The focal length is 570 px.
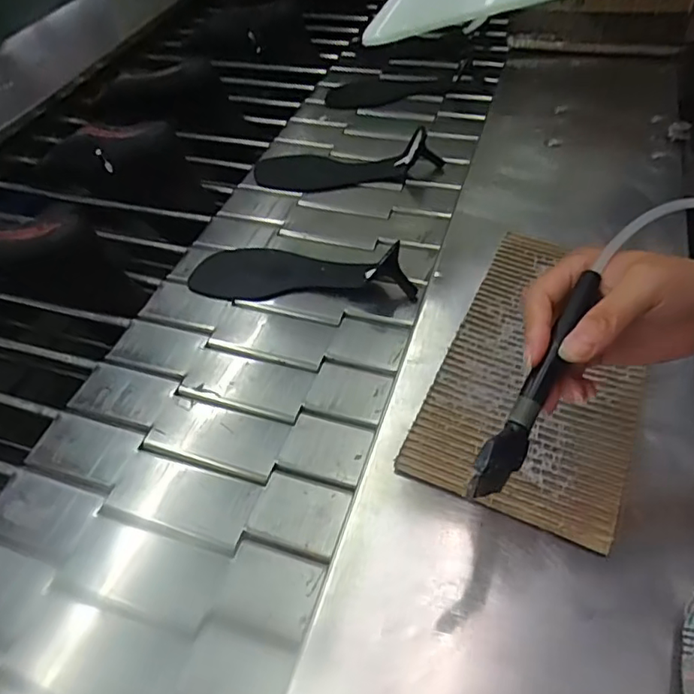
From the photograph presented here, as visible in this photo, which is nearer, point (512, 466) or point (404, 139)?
point (512, 466)

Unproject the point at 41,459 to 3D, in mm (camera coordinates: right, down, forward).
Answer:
(-281, 103, 528)

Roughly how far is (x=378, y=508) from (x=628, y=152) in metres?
0.612

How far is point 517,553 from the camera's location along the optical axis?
0.403m

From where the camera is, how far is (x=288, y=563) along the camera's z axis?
0.450 metres

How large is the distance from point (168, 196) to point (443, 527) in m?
0.573

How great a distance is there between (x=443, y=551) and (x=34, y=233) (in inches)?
20.37

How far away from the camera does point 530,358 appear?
12.23 inches

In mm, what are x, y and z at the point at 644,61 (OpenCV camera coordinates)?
(478, -459, 922)

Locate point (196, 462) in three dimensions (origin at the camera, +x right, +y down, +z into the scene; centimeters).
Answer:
(-13.6, 10.4, 51.8)

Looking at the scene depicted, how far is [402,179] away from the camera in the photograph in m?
0.785

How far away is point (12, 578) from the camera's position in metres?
0.460

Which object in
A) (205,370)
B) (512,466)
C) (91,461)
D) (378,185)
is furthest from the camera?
(378,185)

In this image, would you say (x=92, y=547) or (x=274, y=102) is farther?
(x=274, y=102)

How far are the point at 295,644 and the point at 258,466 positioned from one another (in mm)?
152

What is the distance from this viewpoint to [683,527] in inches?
21.91

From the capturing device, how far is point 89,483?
0.510 metres

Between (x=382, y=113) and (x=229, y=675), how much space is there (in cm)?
80.2

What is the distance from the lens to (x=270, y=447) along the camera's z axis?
0.520 meters

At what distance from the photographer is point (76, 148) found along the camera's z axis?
29.91 inches

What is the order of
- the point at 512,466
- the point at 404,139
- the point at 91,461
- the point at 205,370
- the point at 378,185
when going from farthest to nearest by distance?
1. the point at 404,139
2. the point at 378,185
3. the point at 205,370
4. the point at 91,461
5. the point at 512,466

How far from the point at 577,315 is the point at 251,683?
0.322 metres

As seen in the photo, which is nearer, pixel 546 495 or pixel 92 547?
pixel 546 495
